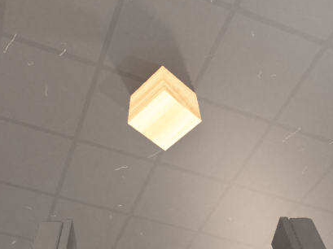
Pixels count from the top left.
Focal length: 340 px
<question>how far in front of the tool tip is the cube near (164, 109), along the approach
I need it in centimetres. A rough figure will do. Number only.</question>
<answer>8</answer>
